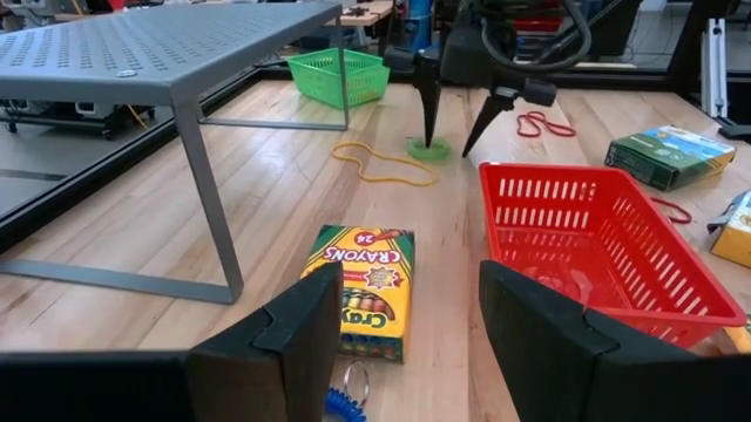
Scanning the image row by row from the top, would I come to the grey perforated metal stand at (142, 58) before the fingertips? yes
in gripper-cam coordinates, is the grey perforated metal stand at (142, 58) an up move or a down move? up
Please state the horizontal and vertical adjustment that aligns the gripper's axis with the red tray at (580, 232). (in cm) right by 15.8, down by 6.7
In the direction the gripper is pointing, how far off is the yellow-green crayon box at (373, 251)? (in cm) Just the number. 14.9
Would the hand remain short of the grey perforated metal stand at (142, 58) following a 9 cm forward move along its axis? yes
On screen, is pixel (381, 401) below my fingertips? yes
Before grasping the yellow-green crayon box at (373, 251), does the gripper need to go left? yes
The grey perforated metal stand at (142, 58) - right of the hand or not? no
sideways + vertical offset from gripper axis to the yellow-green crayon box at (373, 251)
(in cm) left by 1.4, down by 6.2
